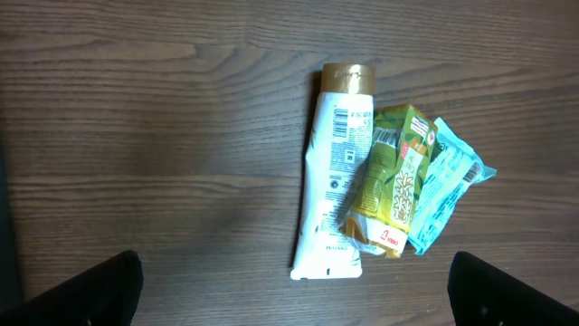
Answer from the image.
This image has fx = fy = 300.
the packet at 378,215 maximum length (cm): 13.2
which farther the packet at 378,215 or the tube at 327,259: tube
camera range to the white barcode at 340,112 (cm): 25.7
